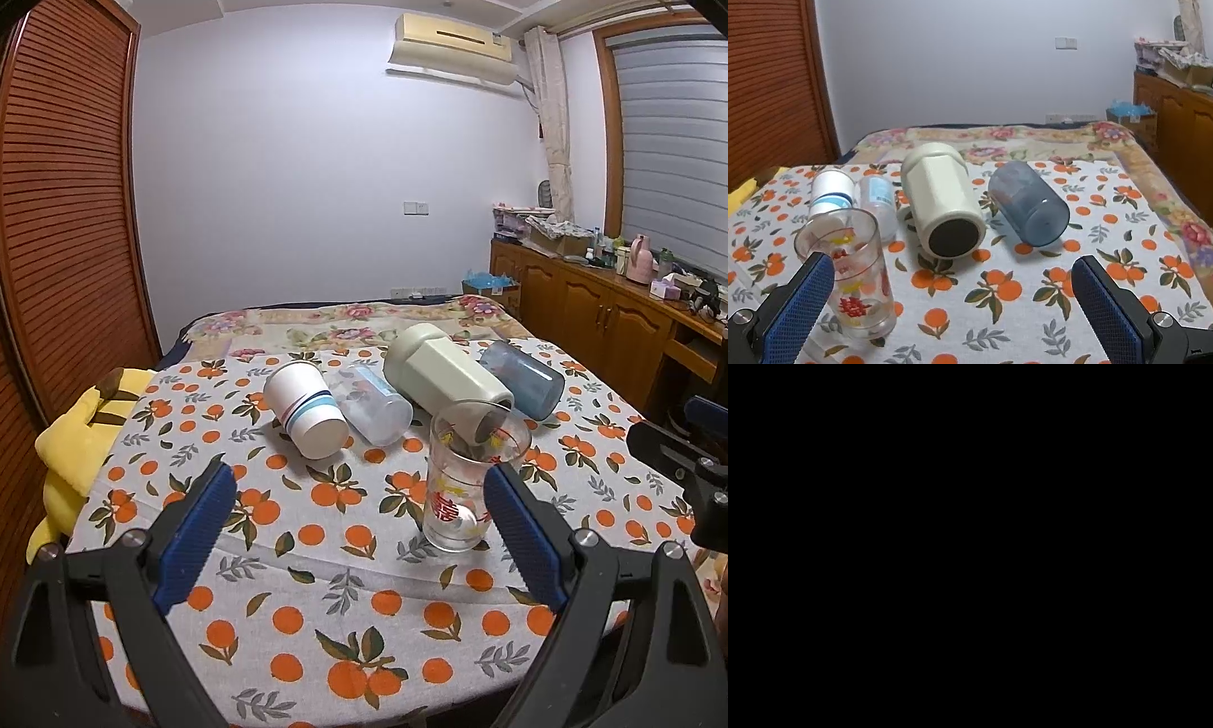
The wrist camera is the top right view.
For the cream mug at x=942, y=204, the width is 7.0 cm.
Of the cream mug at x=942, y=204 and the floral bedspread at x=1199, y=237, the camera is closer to the cream mug.
